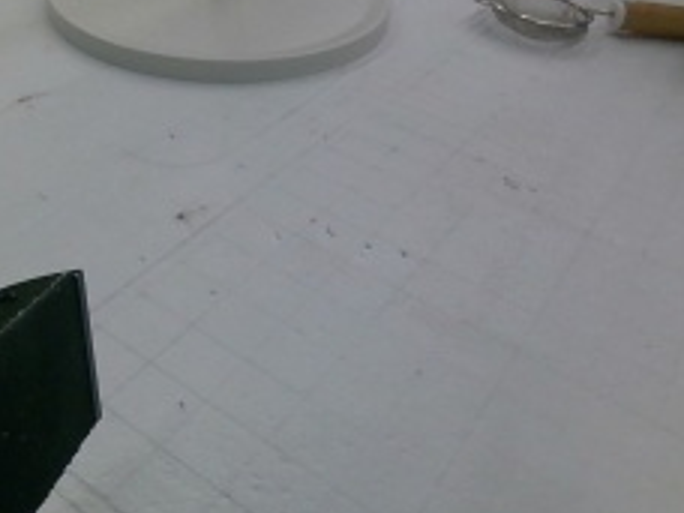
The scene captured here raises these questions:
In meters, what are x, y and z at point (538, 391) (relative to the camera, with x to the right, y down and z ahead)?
(0.065, 0.044, 0.213)

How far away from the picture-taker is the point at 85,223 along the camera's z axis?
25.1 centimetres

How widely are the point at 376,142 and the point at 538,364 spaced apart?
140 millimetres

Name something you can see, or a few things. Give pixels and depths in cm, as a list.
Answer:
- strainer [544, 10]: 44.0 cm

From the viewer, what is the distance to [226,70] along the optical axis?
0.34 m

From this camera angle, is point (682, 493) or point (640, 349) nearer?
point (682, 493)

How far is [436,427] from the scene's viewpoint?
199 mm

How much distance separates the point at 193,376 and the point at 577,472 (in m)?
0.12

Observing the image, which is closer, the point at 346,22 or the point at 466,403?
the point at 466,403

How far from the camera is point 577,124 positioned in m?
0.35

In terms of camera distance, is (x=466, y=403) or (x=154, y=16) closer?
(x=466, y=403)

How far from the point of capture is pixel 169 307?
0.23m

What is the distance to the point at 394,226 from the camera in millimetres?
268

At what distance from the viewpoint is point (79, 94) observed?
320mm

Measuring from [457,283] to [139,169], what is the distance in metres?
0.14

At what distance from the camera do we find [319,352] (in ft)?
0.71

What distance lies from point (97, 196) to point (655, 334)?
0.729 feet

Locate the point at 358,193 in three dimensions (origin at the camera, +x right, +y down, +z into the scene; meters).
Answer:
(0.007, -0.027, 0.283)
